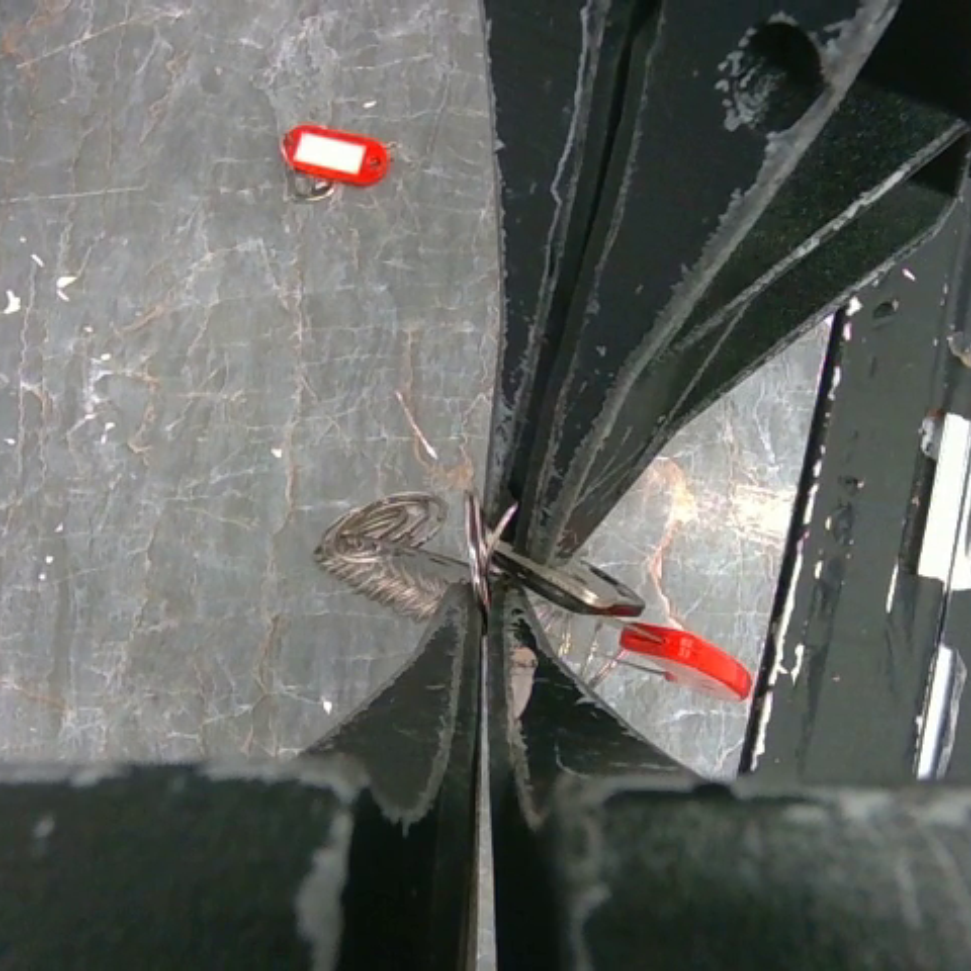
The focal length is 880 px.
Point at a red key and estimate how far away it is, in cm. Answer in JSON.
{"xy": [336, 156], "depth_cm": 38.9}
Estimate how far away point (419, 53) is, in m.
0.41
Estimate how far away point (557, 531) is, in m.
0.12
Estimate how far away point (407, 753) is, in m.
0.08
